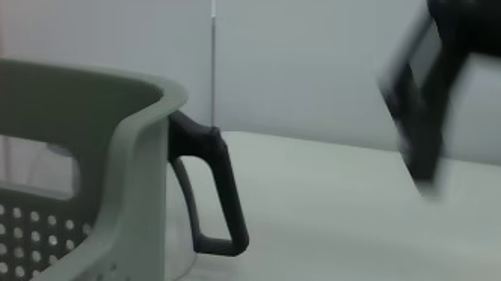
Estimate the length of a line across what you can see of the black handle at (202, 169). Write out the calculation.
Actual size: about 10.4 cm
Edges: (188, 116), (226, 256)
Apparent size = sqrt((226 - 188)^2 + (256 - 116)^2) = 145 px
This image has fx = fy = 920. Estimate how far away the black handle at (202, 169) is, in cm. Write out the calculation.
Depth = focal length * actual size / apparent size = 920 * 10.4 / 145 = 66.0 cm
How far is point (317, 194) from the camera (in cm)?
81.2
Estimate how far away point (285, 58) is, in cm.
97.1
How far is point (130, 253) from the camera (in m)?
0.342
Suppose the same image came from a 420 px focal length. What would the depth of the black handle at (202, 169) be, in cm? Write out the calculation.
Depth = focal length * actual size / apparent size = 420 * 10.4 / 145 = 30.1 cm
